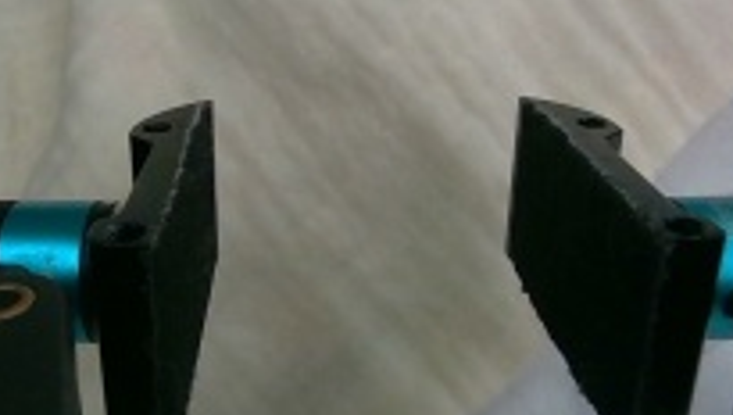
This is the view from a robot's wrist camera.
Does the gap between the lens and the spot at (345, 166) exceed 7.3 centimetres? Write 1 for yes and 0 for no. 1
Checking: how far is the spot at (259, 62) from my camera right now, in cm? 15.3 centimetres
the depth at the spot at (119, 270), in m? 0.070 metres
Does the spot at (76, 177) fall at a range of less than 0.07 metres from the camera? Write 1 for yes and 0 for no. 0
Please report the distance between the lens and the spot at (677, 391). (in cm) 7.8 centimetres
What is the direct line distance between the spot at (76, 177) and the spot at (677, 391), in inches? 4.0 inches
